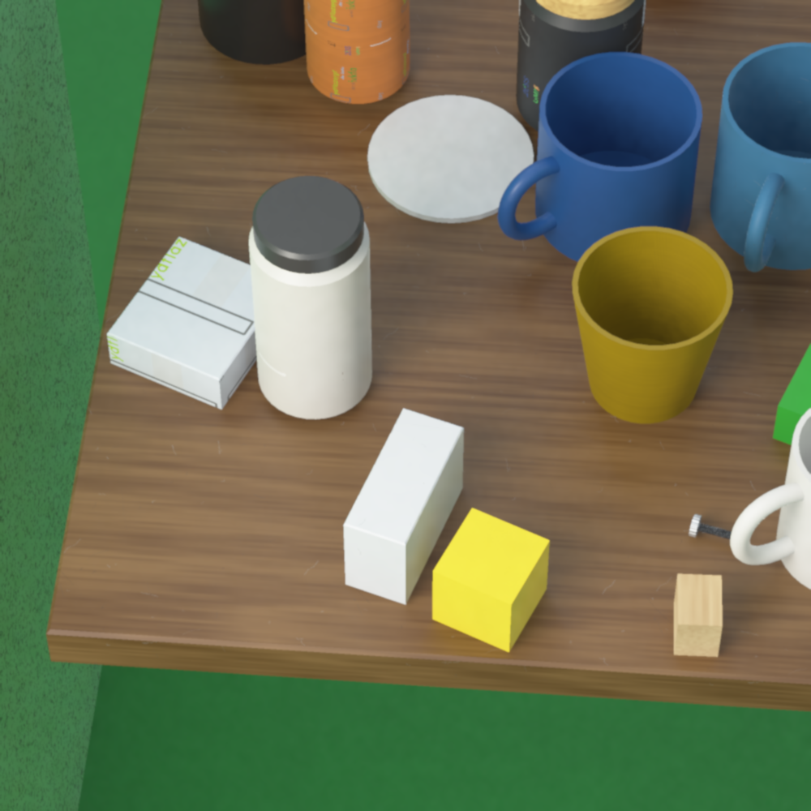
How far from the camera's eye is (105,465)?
1.591m

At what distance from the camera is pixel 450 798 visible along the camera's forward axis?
92.51 inches

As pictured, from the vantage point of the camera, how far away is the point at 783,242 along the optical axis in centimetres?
165.4

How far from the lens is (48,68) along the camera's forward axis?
2012 mm

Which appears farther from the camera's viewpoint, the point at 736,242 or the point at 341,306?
the point at 736,242

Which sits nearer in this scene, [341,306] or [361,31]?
[341,306]

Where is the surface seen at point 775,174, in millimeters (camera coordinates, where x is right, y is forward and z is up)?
(202, 1611, 126)

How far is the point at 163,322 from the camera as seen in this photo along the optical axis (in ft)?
5.300

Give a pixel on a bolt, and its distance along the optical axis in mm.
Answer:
(706, 529), 1555 mm

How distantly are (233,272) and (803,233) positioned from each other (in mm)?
318

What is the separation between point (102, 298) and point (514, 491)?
44.95 inches

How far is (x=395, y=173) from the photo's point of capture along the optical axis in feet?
5.618

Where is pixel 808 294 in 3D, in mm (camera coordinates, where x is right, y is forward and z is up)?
(226, 1661, 62)

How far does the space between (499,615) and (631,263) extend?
22.3 cm

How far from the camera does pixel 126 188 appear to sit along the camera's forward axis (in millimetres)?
2743

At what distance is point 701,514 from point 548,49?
11.35 inches

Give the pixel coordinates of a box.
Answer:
(190, 324)

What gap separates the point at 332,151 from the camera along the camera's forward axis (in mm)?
1728

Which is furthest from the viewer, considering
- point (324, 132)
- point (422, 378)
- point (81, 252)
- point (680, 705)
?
point (680, 705)
